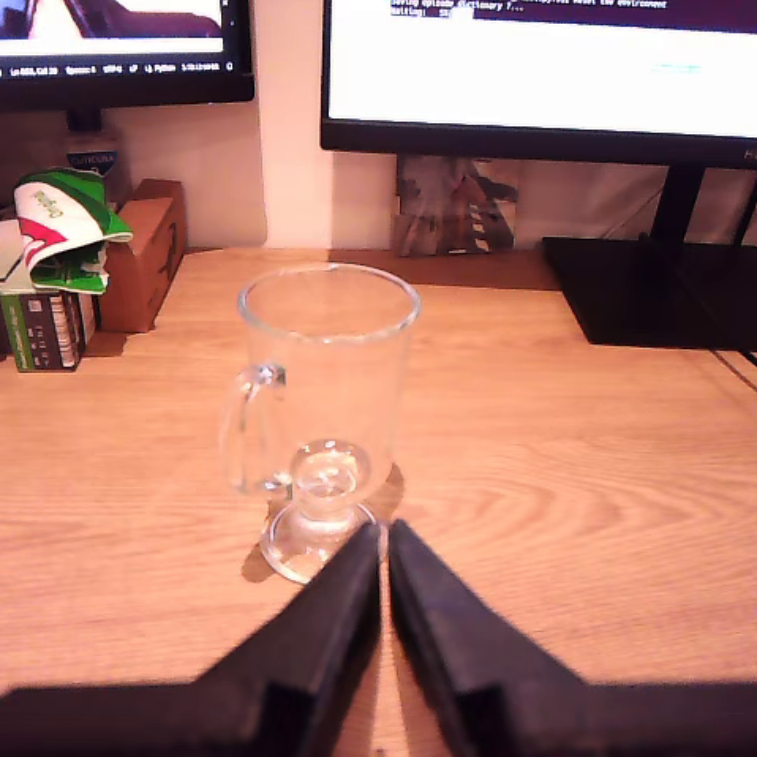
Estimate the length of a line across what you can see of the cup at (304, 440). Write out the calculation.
Actual size ≈ 12.5 cm
Edge pixels: (281, 574), (336, 264)
Apparent size = √((336 − 281)² + (574 − 264)²) = 315 px
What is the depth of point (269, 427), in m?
0.240
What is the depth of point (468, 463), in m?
0.354
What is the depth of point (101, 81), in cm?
43.5
